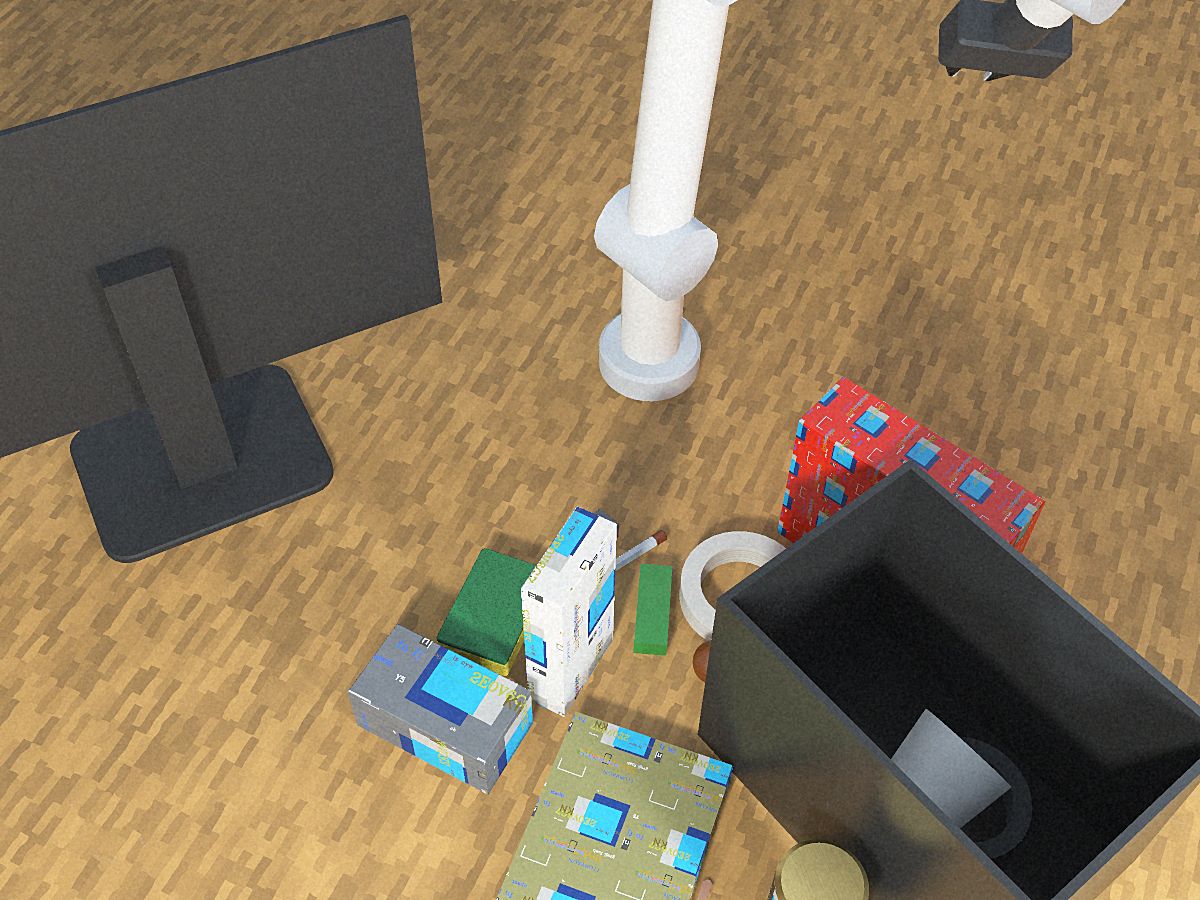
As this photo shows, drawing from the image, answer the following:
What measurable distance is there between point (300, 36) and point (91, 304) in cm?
72.6

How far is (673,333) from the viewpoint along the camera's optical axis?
1362mm

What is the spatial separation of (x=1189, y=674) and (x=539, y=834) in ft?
1.908

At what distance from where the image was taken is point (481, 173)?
1602 mm

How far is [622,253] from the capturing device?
50.17 inches

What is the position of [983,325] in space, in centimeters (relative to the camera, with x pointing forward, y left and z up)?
(146.8, -40.0, 13.0)

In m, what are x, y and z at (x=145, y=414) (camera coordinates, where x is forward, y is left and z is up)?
(1.373, 0.443, 0.035)

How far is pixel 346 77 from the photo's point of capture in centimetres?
109.8

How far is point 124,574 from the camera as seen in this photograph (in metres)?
1.274

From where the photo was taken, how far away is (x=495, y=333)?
145.5cm

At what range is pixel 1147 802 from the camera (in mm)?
1055

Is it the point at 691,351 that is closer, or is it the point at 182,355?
the point at 182,355

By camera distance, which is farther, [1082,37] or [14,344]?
[1082,37]

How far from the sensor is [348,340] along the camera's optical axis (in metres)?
1.447

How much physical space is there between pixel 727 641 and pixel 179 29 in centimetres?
116.3

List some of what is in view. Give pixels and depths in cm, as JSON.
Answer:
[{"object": "monitor", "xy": [207, 275], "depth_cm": 117.9}, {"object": "block", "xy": [653, 609], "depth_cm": 123.5}]

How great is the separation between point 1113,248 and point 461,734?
2.986ft

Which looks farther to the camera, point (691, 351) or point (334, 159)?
point (691, 351)
